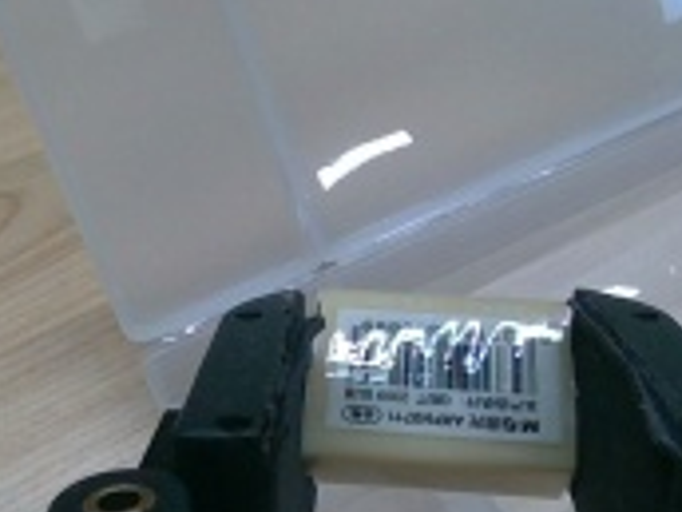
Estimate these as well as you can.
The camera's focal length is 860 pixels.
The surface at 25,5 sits 6.2 in from the camera.
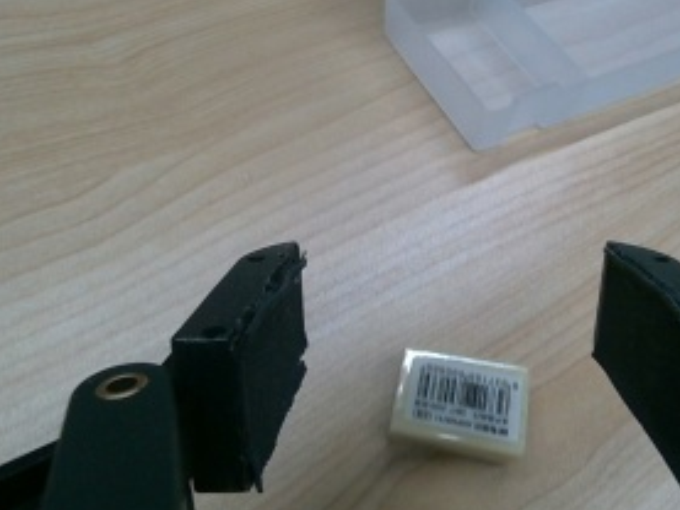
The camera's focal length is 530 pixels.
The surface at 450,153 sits 7.1 in from the camera.
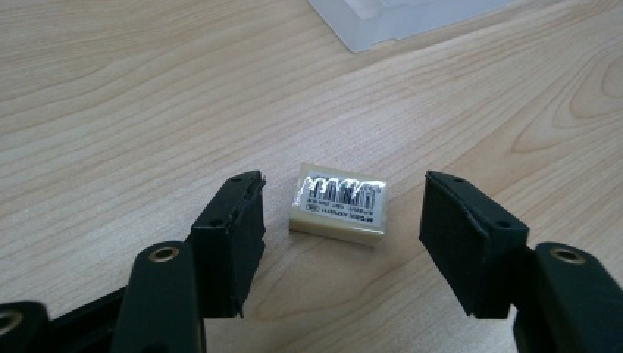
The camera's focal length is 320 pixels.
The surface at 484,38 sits 7.2 in from the camera.
